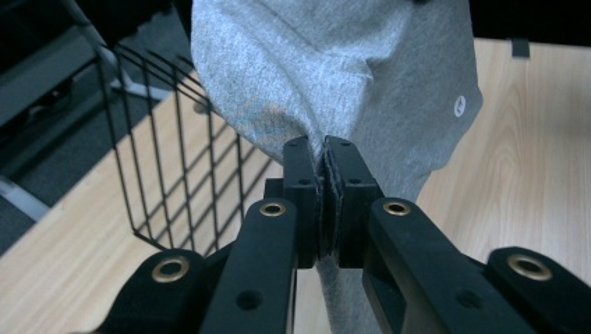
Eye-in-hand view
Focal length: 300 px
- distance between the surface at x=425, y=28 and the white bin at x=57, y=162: not found
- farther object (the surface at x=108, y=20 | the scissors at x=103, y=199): not visible
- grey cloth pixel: x=335, y=77
